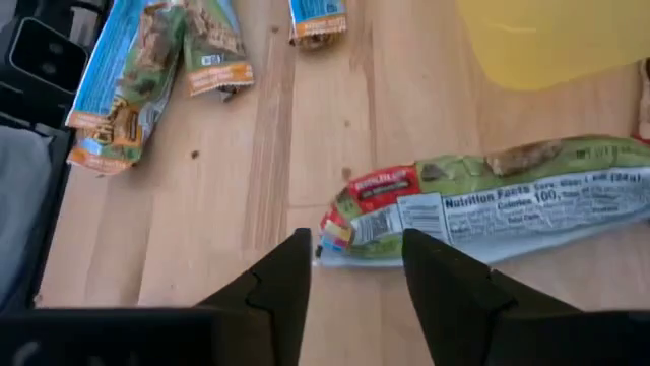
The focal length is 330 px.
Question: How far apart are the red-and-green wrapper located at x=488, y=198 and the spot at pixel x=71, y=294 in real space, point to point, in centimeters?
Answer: 24 centimeters

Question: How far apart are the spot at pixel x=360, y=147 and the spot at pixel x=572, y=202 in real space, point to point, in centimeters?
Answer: 9 centimeters

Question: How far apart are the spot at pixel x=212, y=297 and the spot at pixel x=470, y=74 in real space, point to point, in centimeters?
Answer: 15 centimeters

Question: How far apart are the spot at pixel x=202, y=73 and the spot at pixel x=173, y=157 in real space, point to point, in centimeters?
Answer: 6 centimeters

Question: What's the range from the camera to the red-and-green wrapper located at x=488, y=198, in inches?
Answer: 5 inches

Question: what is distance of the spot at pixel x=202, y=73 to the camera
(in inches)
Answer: 8 inches

